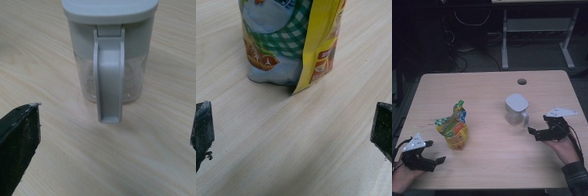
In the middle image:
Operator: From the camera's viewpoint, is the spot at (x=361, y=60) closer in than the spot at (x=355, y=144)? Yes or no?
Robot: No
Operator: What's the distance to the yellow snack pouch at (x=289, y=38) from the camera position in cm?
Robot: 10.9 cm
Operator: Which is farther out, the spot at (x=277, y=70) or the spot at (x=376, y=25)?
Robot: The spot at (x=376, y=25)
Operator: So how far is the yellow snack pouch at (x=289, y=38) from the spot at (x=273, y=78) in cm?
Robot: 4.4 cm
